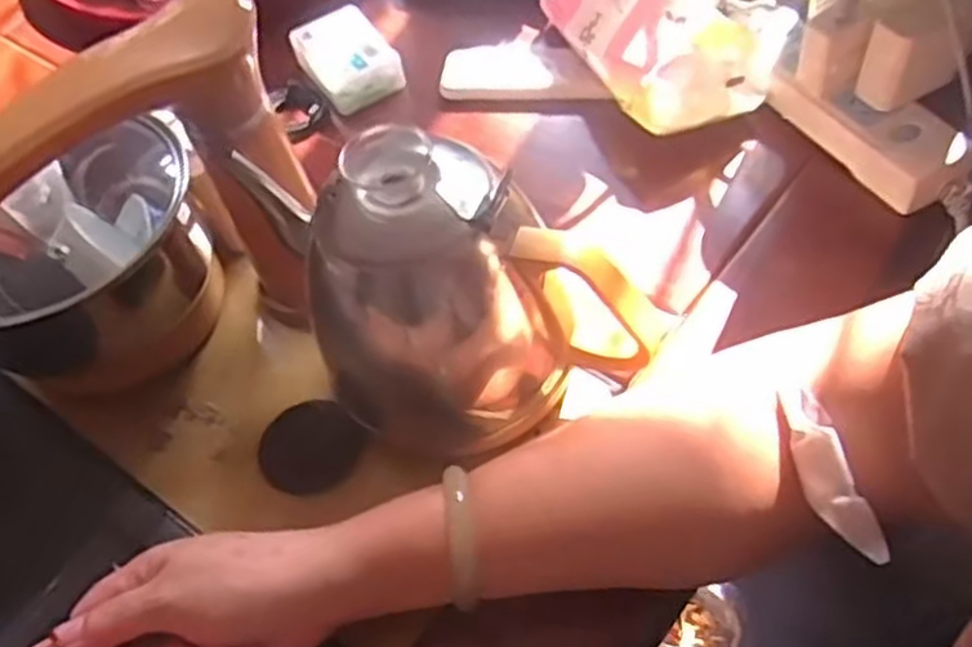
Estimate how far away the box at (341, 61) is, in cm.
64.7
